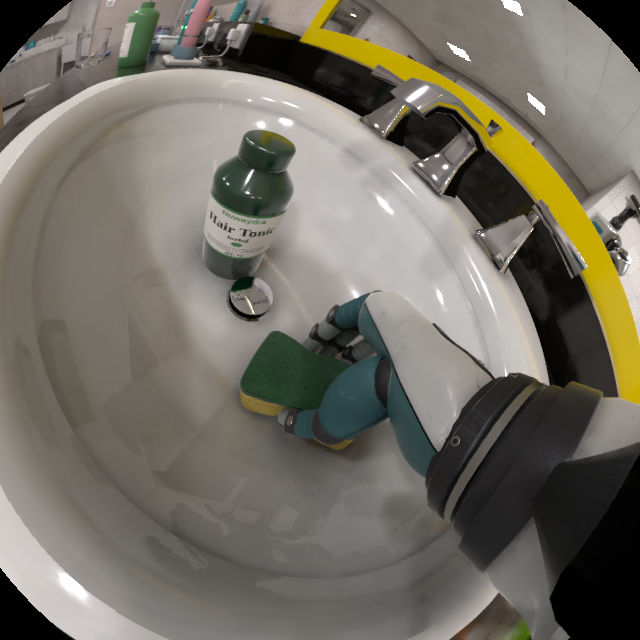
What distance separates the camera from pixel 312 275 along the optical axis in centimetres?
28.0

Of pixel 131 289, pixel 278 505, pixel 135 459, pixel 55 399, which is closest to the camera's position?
pixel 55 399

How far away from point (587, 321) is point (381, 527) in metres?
0.384

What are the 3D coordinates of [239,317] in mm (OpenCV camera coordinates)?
(-77, -2, 226)

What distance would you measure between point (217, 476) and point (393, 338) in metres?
0.114

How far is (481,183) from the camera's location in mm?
269

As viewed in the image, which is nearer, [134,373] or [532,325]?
[134,373]

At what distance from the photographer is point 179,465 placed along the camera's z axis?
0.294ft

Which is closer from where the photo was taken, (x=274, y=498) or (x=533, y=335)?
(x=274, y=498)

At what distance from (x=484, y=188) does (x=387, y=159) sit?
0.572ft

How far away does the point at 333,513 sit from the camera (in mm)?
110

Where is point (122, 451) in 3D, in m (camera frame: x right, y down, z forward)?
(-0.077, 0.051, 0.063)

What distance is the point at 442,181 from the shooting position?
20.7 cm

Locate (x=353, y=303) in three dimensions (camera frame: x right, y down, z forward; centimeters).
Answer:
(2.2, -1.1, 15.7)

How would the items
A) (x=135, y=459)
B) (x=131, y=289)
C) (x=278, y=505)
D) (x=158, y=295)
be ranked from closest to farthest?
(x=135, y=459)
(x=278, y=505)
(x=131, y=289)
(x=158, y=295)

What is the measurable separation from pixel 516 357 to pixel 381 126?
29.1 centimetres

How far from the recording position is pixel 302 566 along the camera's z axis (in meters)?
0.061

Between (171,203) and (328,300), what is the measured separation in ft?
0.689

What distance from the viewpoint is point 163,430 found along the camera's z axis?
0.339ft

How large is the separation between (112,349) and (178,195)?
196 mm

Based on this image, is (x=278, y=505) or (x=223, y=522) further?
(x=278, y=505)

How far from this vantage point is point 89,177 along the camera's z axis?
0.099m

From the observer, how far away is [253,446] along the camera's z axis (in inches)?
5.91
